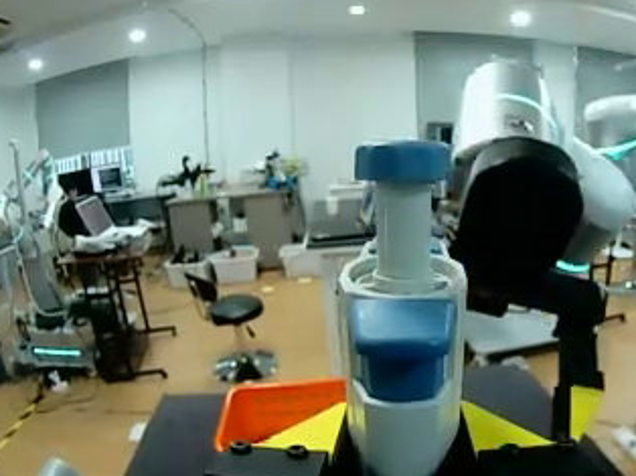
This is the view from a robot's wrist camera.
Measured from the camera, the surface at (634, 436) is 124 cm away.
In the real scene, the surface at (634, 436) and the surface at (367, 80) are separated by 468 cm, point to point.
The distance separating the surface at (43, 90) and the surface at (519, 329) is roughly 640 cm.
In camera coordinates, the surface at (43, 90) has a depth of 499 cm.
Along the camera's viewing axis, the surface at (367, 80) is 497 cm out.
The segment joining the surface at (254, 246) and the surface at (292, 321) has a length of 125 cm.
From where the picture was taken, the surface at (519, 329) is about 221 cm away.
